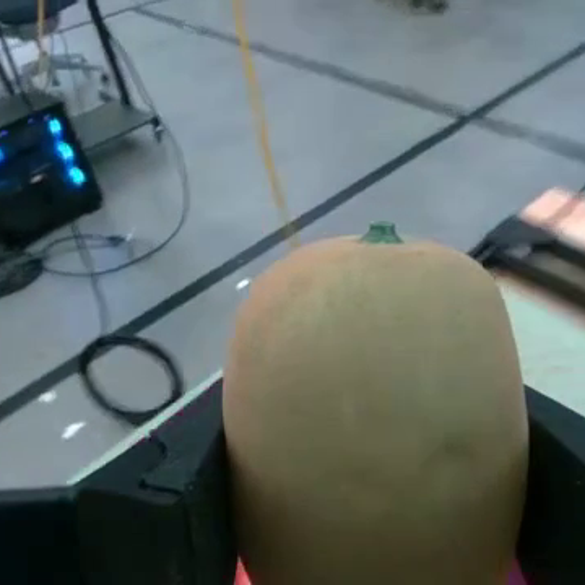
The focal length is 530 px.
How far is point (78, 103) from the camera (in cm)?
272.6
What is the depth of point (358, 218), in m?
2.01
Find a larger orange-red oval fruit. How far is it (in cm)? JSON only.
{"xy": [376, 407], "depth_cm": 7.2}
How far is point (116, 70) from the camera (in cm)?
262.0
